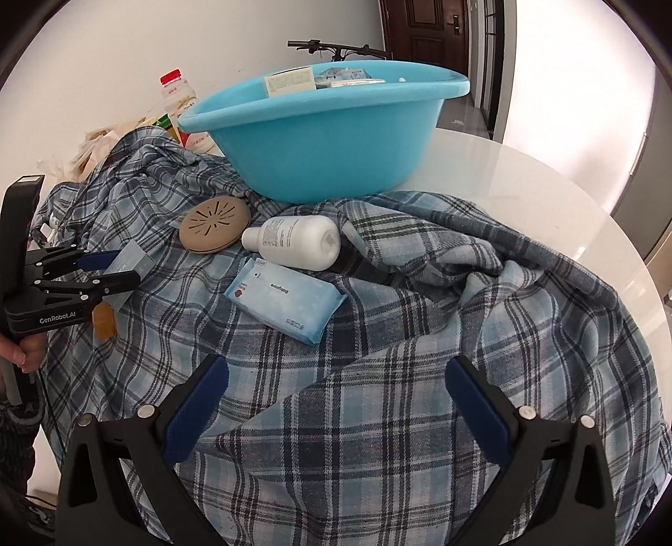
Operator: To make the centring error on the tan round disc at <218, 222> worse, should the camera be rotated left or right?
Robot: right
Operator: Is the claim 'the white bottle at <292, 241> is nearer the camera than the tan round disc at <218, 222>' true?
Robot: yes
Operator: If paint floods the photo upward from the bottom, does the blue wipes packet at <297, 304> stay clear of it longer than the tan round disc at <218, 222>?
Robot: no
